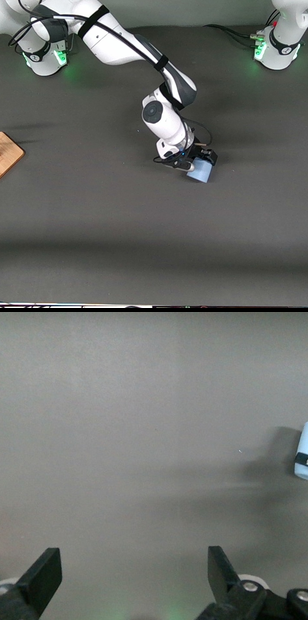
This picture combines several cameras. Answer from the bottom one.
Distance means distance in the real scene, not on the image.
Point (x=219, y=374) and point (x=227, y=466) are 200 mm apart.
Of the two, point (x=219, y=374) and point (x=132, y=589), the farther is point (x=132, y=589).
Of point (x=209, y=575) and point (x=81, y=337), the camera is farther from point (x=81, y=337).
